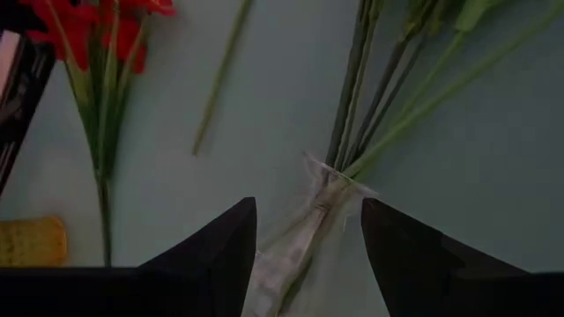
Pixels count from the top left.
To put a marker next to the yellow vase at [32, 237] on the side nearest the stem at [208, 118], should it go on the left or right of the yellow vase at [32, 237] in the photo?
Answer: Right.
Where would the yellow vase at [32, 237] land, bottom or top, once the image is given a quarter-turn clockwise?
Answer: Top.
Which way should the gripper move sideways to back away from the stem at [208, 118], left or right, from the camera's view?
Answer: Right.
